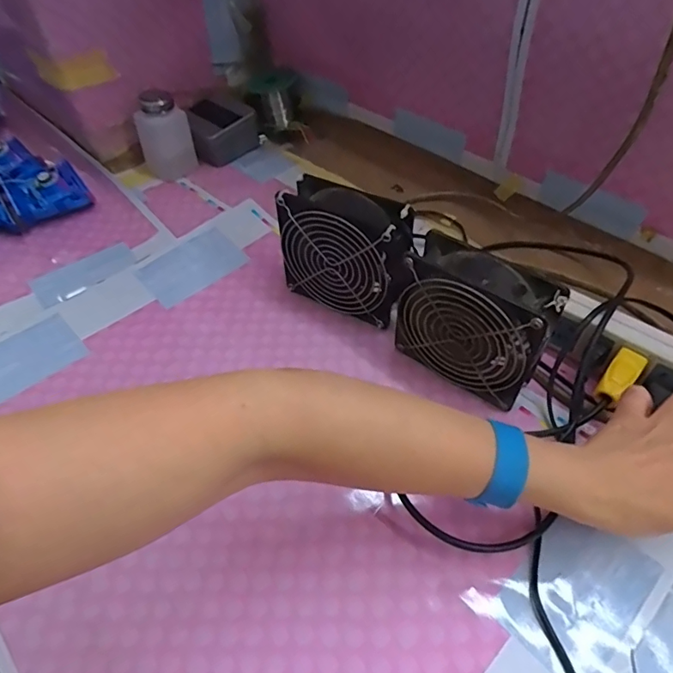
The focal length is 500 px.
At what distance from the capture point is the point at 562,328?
17.55 inches

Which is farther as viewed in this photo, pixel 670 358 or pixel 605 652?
pixel 670 358

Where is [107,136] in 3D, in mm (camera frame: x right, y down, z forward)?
(-290, -253, 627)

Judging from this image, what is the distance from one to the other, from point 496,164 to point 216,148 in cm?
36.2

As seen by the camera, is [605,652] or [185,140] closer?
[605,652]

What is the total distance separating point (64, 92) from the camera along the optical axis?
60.6cm

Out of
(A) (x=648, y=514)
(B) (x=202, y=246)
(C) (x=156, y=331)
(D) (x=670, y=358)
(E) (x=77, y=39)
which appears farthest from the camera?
(E) (x=77, y=39)

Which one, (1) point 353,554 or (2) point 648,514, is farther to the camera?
(1) point 353,554

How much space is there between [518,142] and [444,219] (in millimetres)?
114

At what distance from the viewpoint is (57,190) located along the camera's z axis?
0.59 m

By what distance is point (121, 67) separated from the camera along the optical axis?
2.798ft

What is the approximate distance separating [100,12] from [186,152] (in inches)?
7.95

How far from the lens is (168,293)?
20.69 inches

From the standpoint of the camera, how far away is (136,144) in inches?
26.20

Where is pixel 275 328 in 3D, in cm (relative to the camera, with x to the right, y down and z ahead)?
(-6.1, -0.8, 49.7)

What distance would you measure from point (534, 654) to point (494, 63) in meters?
0.52

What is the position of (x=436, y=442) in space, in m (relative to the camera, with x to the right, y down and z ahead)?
(0.055, 0.058, 0.271)

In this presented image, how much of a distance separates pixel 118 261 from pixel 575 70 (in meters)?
0.50

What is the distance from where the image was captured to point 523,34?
0.46m

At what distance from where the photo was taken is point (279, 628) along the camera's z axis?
32.2 centimetres

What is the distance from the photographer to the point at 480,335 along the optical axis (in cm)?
38.4

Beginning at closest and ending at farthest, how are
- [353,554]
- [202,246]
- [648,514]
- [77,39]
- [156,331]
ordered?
[648,514] < [353,554] < [156,331] < [202,246] < [77,39]

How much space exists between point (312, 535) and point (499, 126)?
1.536 feet
